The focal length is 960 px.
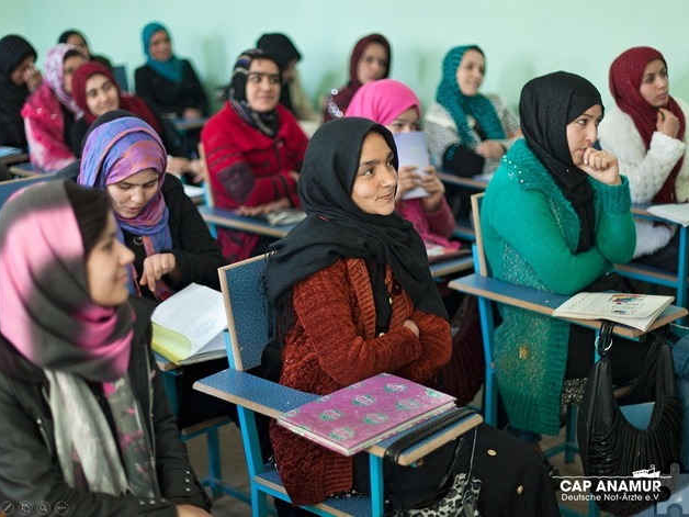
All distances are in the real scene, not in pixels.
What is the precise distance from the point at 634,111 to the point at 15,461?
2886mm

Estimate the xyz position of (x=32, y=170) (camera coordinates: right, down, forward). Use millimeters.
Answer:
(-1465, -412, 4479)

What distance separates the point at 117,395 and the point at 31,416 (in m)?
0.15

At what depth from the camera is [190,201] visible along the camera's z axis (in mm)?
2818

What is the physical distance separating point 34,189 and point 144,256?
3.70ft

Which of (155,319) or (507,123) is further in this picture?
(507,123)

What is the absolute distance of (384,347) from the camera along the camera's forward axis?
2081 mm

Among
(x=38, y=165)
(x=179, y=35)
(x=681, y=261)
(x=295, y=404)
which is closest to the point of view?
(x=295, y=404)

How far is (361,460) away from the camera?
200 centimetres

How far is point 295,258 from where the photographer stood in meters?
2.11

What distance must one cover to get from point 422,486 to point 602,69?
10.2 ft

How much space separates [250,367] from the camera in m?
2.19

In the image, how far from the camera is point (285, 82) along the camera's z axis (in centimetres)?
590

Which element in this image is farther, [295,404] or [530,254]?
[530,254]

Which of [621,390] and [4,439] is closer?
[4,439]

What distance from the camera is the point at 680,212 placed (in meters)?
3.36

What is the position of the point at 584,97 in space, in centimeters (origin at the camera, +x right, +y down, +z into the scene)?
(67, -45, 268)

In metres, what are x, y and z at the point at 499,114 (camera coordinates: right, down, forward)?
(0.75, -0.69, 4.60)

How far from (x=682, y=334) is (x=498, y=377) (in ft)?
1.71

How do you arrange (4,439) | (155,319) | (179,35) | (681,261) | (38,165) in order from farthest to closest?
(179,35) → (38,165) → (681,261) → (155,319) → (4,439)

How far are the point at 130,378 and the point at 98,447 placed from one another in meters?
0.13

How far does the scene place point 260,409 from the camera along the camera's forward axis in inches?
74.4

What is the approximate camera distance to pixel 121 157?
251 centimetres
